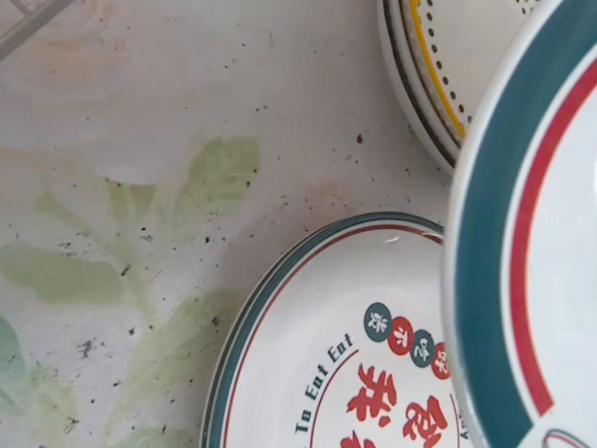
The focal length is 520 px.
[request] closer one? pixel 125,288 / pixel 334,73
[reply] pixel 125,288
[request] Of pixel 485,21 and pixel 290,311, which has the smaller depth?
[reply] pixel 290,311
[request] Tell which is farther away: pixel 46,281 or pixel 552,185.
[reply] pixel 46,281
[request] Give me the depth of pixel 377,271.
[reply] 0.267 m
